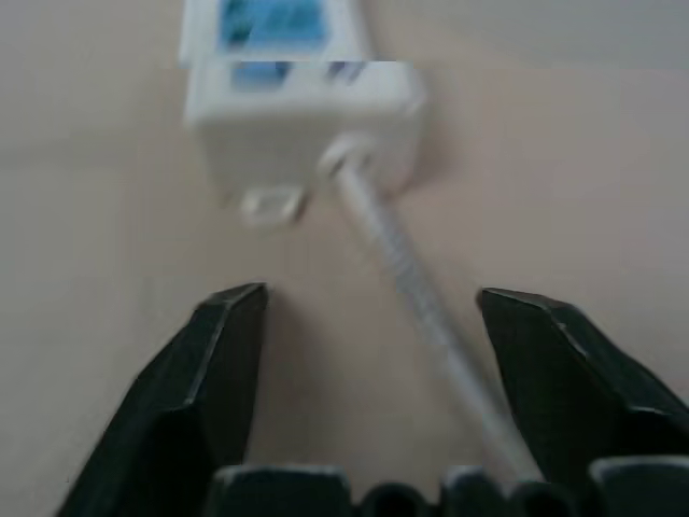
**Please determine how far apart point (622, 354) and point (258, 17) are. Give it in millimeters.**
131 mm

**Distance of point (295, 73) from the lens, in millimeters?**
111 mm

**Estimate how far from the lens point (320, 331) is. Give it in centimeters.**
11.3 cm

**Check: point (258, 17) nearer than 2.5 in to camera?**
No

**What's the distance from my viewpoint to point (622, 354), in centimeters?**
6.6 cm

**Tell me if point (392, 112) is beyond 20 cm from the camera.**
No

